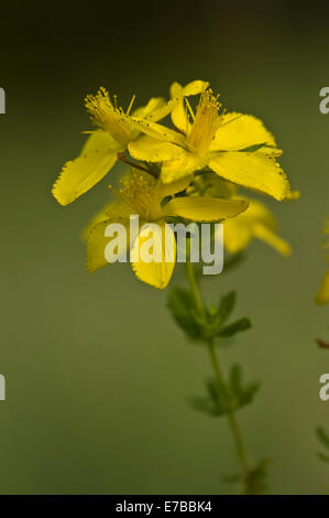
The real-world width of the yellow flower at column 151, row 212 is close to 2.7 cm.
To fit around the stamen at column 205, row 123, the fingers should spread 0.6 cm.
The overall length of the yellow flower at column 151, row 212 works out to 3.9 cm.
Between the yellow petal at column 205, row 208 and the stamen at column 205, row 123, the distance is 2.3 cm.
